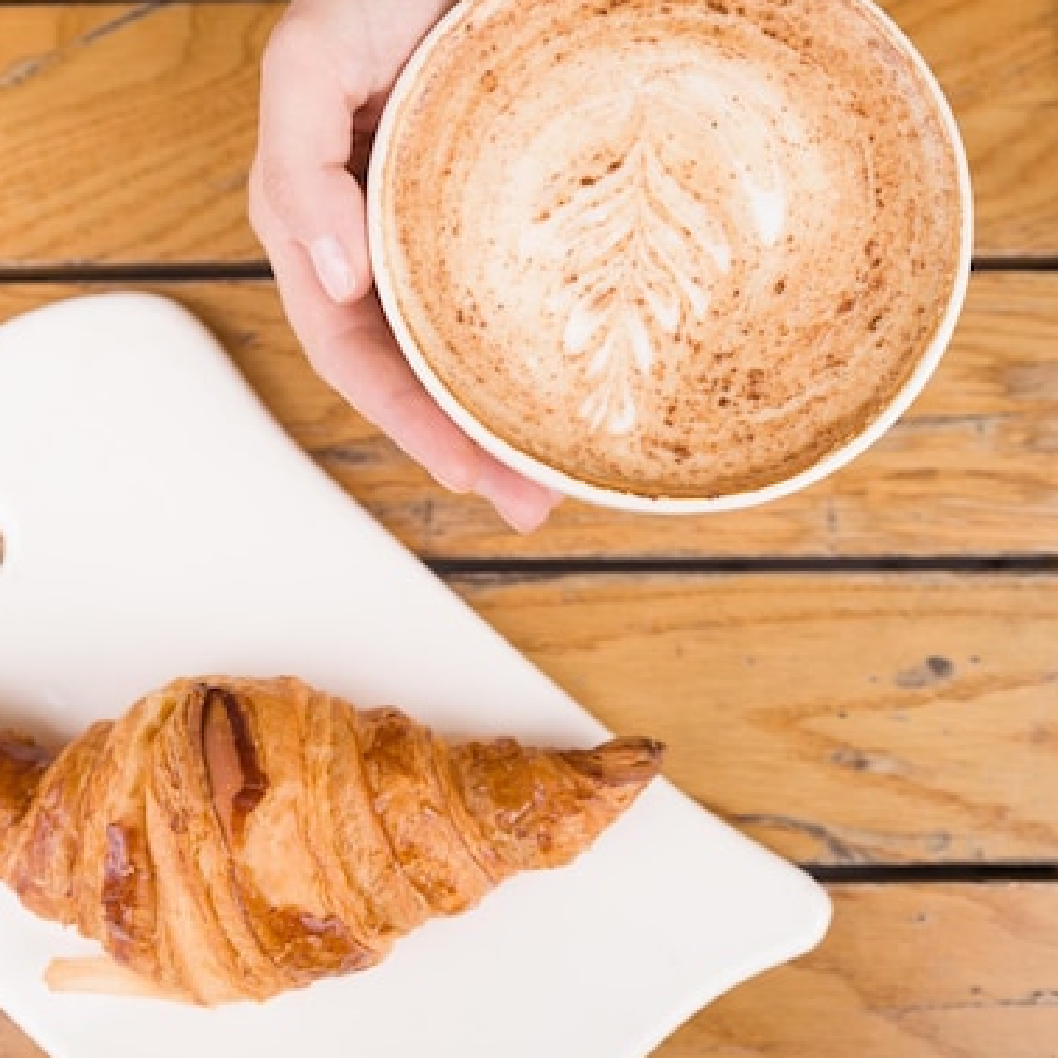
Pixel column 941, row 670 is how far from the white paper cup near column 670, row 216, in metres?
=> 0.118m
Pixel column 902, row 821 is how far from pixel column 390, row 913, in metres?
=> 0.104m
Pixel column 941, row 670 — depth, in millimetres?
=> 470mm
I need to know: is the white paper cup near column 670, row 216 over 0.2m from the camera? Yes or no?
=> yes
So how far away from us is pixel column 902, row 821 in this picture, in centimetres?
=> 46.6cm
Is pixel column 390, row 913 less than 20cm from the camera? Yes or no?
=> no
